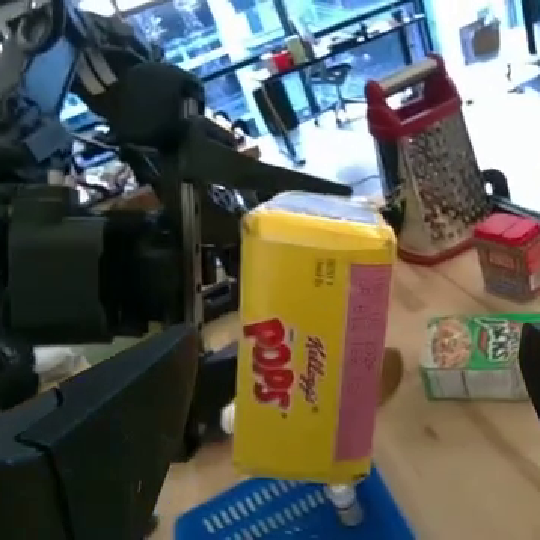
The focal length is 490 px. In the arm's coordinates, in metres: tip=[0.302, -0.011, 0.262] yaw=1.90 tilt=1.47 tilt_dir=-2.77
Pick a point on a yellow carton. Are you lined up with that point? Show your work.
Yellow carton: at (319, 245)
Going straight down, the gripper lands: below the image
Error right in the image ≈ -0.005 m
Error up in the image ≈ 0.016 m
Image right, in the arm's axes = (cos(yaw), sin(yaw)) = (cos(1.90), sin(1.90)) = (-0.323, 0.946)
Image up, in the arm's axes = (-sin(yaw), cos(yaw)) = (-0.946, -0.323)
Move = error right · image right + error up · image up = -0.005 · (-0.323, 0.946) + 0.016 · (-0.946, -0.323) = (-0.014, -0.010) m
Target = tip + move = (0.302, -0.011) + (-0.014, -0.010) = (0.288, -0.021) m
Distance to move = √((-0.014)² + (-0.010)²) = 0.017 m
Lined up (within 0.02 m)? 0.017 < 0.02, so yes
